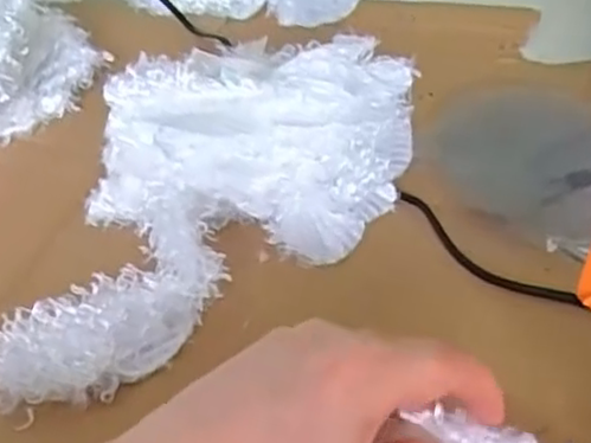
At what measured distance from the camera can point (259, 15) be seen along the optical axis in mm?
623

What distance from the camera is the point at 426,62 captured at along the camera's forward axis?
22.13 inches

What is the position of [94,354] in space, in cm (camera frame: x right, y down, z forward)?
(-8.9, 5.9, 35.4)

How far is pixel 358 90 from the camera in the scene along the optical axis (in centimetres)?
45.3

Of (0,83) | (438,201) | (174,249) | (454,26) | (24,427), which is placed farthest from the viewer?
(454,26)

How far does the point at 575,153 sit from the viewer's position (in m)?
0.452

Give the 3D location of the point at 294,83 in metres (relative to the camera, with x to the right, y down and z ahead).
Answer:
(-0.001, -0.075, 0.438)

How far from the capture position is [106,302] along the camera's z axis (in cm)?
36.4

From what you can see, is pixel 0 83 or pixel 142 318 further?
pixel 0 83

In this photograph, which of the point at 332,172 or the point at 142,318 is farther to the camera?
the point at 332,172

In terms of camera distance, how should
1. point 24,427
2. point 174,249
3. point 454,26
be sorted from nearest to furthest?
point 24,427, point 174,249, point 454,26

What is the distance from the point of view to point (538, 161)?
1.471ft

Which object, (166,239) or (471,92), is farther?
(471,92)

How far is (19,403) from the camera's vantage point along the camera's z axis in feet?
1.143

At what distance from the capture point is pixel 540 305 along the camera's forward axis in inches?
14.58

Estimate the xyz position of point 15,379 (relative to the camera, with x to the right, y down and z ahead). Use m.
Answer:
(-0.123, 0.070, 0.350)

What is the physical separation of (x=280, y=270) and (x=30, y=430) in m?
0.139

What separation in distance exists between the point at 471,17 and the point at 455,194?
22.3cm

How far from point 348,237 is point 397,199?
1.73 inches

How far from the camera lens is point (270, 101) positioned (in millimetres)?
431

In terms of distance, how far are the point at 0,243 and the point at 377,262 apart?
21.1 centimetres

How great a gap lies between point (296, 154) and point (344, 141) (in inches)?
1.01

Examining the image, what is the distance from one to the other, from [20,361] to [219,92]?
17.7 cm
